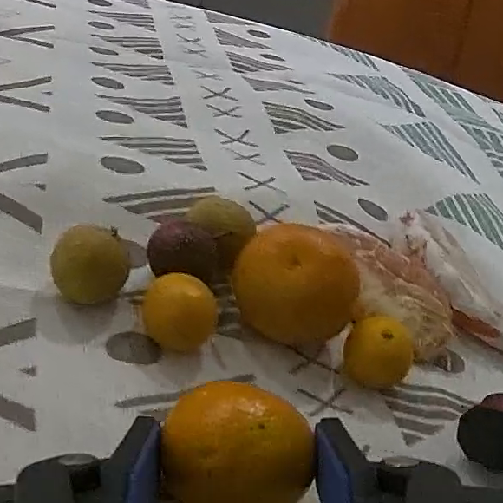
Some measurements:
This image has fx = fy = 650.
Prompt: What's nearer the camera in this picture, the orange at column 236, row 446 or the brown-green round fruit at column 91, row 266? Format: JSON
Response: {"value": "orange"}

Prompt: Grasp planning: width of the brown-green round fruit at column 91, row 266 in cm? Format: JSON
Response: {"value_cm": 2.6}

